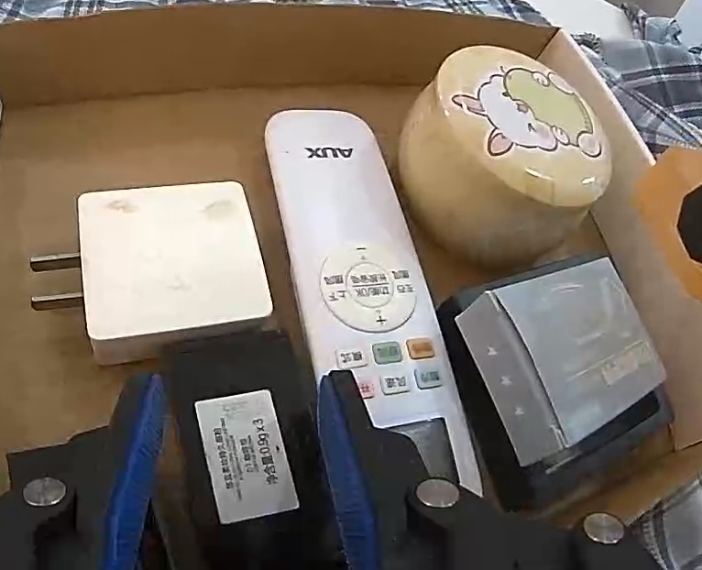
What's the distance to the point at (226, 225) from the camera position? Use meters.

0.15 meters

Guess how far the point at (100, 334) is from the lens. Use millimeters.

128 millimeters

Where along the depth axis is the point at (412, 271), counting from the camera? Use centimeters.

17 centimeters

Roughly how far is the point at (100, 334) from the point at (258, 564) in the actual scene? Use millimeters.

68 millimeters

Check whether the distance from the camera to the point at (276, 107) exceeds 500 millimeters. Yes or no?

No

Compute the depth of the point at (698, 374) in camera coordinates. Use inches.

7 inches

